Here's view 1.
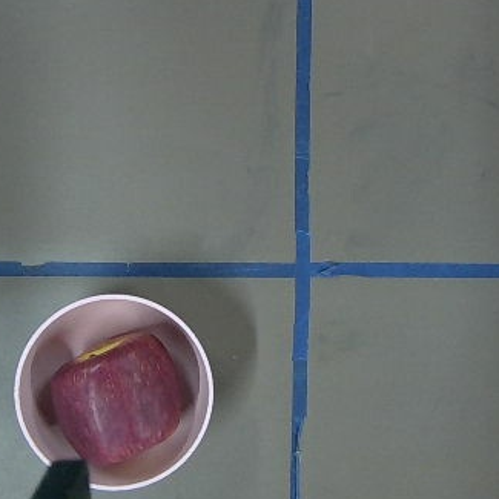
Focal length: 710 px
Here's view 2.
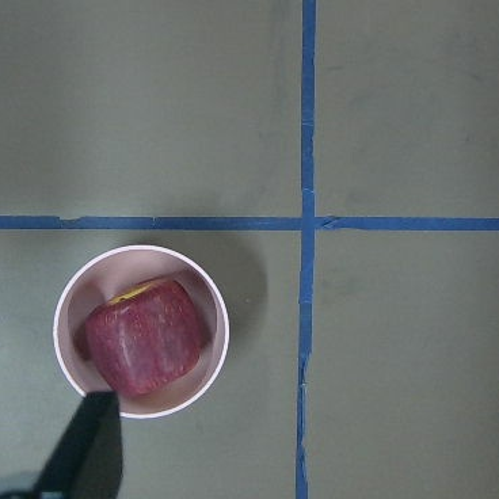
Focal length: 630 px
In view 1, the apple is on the left.
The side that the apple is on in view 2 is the left.
